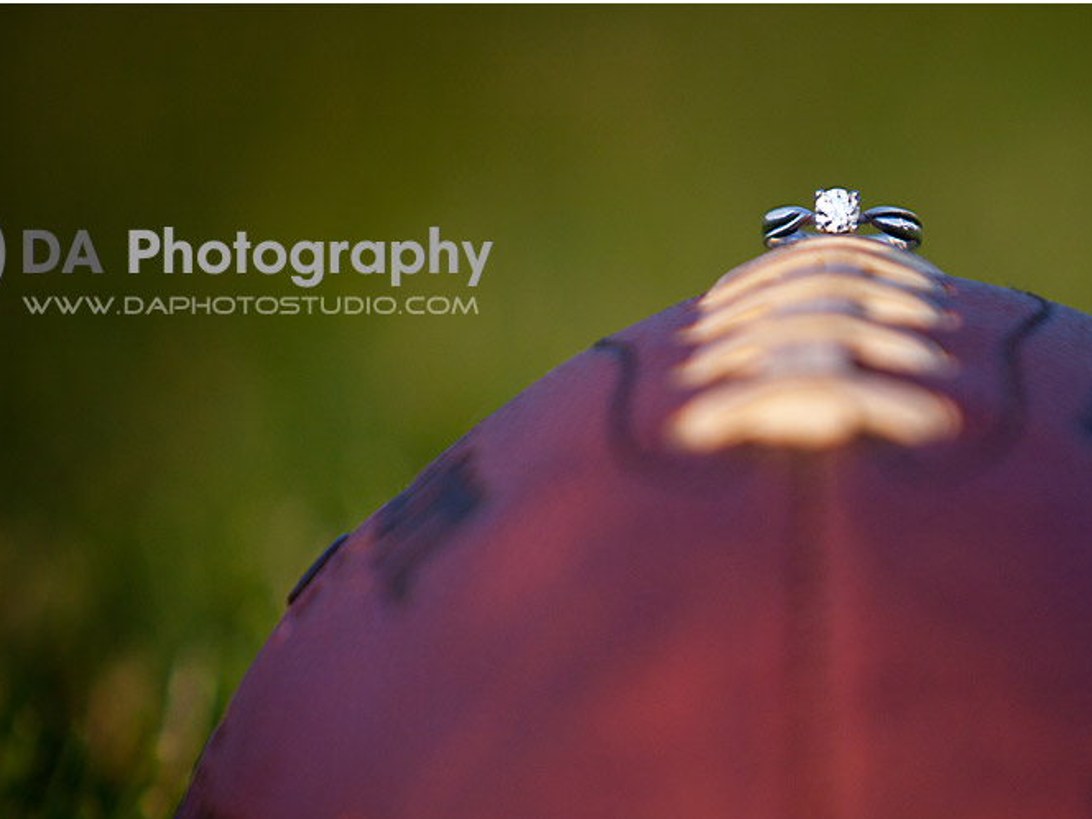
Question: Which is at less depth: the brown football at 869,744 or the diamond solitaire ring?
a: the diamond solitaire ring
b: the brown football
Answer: b

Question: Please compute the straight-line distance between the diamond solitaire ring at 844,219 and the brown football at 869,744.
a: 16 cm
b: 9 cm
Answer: b

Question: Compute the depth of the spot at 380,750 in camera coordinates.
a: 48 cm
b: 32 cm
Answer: b

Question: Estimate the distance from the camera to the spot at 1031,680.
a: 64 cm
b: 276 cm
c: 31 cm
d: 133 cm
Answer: c

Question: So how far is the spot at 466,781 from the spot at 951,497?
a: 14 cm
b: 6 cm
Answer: b

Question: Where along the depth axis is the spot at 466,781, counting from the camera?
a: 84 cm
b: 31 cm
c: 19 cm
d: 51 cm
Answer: b

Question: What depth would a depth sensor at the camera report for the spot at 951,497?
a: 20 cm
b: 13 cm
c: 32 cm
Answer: c

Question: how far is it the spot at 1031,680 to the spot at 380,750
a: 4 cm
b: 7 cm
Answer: b

